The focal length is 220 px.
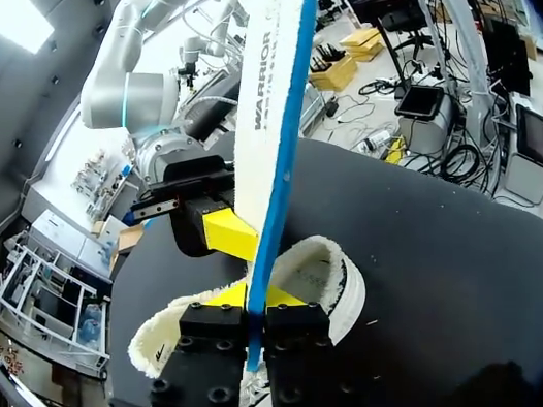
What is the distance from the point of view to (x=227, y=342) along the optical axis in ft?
0.223

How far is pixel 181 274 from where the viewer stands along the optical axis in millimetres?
343

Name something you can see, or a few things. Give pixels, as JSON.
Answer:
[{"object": "insole", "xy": [269, 98]}]

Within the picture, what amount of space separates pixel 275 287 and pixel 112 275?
147.4cm

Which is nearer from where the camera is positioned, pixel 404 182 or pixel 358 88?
pixel 404 182

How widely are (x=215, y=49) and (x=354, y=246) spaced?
1.390 metres

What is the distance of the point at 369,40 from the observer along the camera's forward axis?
180.3 centimetres

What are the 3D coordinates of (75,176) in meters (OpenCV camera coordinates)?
(-4.254, -0.623, 3.318)

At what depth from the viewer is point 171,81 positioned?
0.263m

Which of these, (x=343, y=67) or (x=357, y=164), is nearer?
(x=357, y=164)

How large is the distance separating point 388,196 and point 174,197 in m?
0.200

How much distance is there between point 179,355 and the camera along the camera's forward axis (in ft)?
0.189

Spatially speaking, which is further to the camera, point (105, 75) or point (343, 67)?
point (343, 67)

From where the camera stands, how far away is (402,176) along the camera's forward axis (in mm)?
196

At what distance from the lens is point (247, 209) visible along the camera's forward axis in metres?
0.121

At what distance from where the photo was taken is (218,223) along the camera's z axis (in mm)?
128

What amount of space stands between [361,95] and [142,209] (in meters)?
1.987

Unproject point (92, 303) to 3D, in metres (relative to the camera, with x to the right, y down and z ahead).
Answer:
(-2.678, 1.523, 2.204)
